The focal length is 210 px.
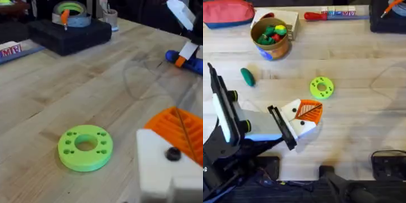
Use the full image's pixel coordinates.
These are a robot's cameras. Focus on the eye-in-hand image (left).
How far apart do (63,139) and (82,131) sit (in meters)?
0.035

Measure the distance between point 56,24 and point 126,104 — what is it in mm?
381

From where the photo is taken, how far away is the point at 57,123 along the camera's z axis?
0.406m

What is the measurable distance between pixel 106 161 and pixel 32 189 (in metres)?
0.112

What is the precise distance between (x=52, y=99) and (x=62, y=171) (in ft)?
0.616

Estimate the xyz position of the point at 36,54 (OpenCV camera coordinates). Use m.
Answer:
(-0.189, -0.140, 0.640)

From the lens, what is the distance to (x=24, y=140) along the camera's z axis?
370 mm

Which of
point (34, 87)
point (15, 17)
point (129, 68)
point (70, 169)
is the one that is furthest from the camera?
point (15, 17)

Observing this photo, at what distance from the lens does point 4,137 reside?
375mm

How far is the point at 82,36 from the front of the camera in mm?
652

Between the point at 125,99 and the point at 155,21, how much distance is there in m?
1.310

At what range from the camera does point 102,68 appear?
0.597 metres

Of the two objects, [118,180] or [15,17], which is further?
[15,17]

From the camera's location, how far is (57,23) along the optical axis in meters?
0.677

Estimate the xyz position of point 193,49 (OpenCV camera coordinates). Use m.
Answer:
(0.260, -0.148, 0.557)

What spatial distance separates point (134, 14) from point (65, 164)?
1532mm

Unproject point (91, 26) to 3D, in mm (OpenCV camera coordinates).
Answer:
(-33, -252, 700)

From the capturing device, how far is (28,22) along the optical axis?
125.76 inches

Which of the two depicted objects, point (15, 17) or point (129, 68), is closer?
point (129, 68)

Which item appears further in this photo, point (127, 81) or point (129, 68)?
point (129, 68)

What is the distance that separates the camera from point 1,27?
2991mm

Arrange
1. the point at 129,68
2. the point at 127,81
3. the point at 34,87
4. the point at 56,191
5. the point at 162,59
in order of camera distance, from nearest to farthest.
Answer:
the point at 56,191 < the point at 34,87 < the point at 127,81 < the point at 129,68 < the point at 162,59

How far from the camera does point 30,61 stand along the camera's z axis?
605 mm
